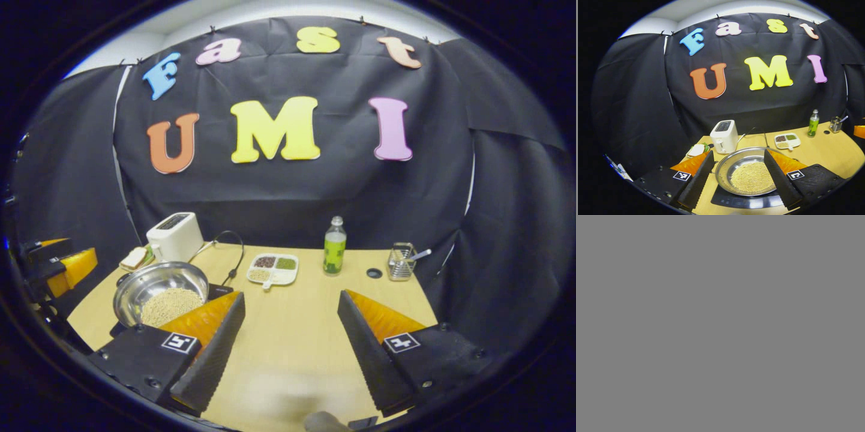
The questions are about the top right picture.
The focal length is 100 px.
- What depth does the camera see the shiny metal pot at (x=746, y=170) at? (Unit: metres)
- Approx. 0.322 metres
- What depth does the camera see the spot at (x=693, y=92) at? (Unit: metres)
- Approx. 0.795 metres
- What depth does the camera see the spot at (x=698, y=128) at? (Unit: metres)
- Approx. 0.881 metres
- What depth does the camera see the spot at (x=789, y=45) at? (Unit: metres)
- Approx. 0.507 metres
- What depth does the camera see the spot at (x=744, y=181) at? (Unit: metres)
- Approx. 0.265 metres
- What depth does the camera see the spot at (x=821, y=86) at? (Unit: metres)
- Approx. 0.502 metres
